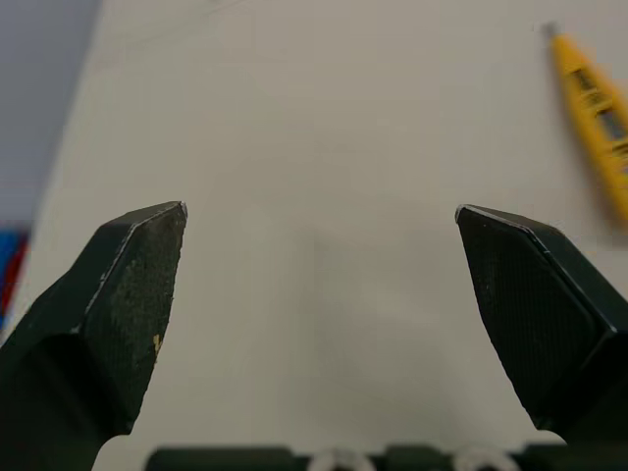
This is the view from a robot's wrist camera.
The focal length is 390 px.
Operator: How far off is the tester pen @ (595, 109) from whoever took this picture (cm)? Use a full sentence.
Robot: The camera sees the tester pen @ (595, 109) at a depth of 16.6 cm.
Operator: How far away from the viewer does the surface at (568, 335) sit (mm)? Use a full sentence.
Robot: The surface at (568, 335) lies at roughly 61 mm from the camera.
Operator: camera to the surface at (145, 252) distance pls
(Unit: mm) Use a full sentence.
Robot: The distance between the lens and the surface at (145, 252) is 73 mm.
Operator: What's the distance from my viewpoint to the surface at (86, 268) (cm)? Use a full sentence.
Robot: Seen from the camera, the surface at (86, 268) lies at a depth of 6.2 cm.
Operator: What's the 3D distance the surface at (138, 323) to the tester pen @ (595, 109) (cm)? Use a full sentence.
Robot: A straight line from the surface at (138, 323) to the tester pen @ (595, 109) would be 19.5 cm long.
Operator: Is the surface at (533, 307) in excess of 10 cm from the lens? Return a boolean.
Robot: False
